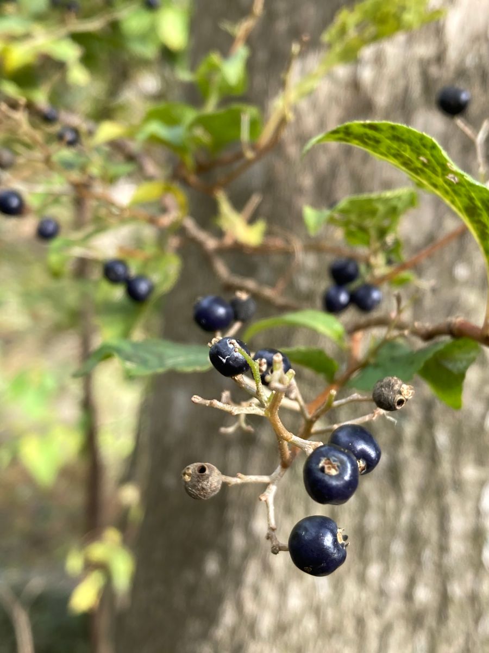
<question>To pick up the berry cluster at pixel 319,463, how wide is it across? In centimetres, please. Just the number.</question>
<answer>3.1</answer>
<question>How far off is the berry cluster at pixel 319,463 from whoever took this picture? In centimetres, please. Just the number.</question>
<answer>8.9</answer>
<question>Please determine how far apart the dried brown seed capsule at pixel 391,393 and the green leaf at pixel 150,356 are. In centimetres, please. Just the number.</question>
<answer>4.9</answer>
